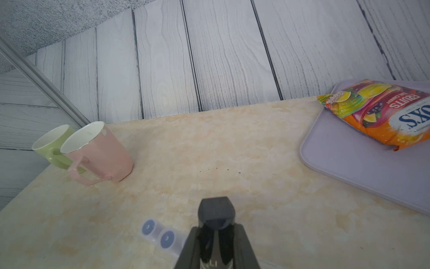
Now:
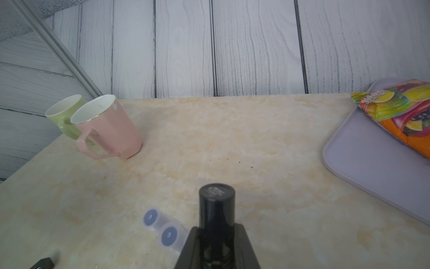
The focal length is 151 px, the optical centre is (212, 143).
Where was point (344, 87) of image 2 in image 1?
[312, 91]
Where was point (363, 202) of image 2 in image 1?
[338, 190]
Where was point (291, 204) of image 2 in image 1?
[277, 201]
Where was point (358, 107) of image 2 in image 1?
[325, 108]
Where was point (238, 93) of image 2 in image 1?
[221, 106]
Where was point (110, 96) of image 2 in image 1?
[99, 123]
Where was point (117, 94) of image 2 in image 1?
[104, 119]
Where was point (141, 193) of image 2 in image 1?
[136, 213]
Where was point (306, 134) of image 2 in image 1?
[284, 136]
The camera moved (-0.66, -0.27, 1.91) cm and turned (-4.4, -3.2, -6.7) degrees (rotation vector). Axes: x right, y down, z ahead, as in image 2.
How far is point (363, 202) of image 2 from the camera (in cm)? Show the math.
Match in image 1: (338, 190)
Lens distortion: small
With the camera's turn undone = (338, 190) rotated by (4.4, 3.2, 6.7) degrees = (344, 195)
Shift in x = 344 − 363 = -19 px
Pixels from centre = 344 − 212 = 132 px
Depth = (focal length × move right − pixels from centre × move ahead) / shift = (151 × (-0.66) − 132 × 1.91) / (-19) = (-99.66 − 252.12) / (-19) = -351.78 / (-19) = 18.5 cm
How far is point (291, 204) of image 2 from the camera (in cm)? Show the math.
Match in image 1: (277, 201)
Lens distortion: small
With the camera's turn undone = (277, 201) rotated by (4.4, 3.2, 6.7) degrees = (279, 197)
Shift in x = 279 − 291 = -12 px
Pixels from centre = 279 − 212 = 67 px
Depth = (focal length × move right − pixels from centre × move ahead) / shift = (151 × (-0.66) − 67 × 1.91) / (-12) = (-99.66 − 127.97) / (-12) = -227.63 / (-12) = 19.0 cm
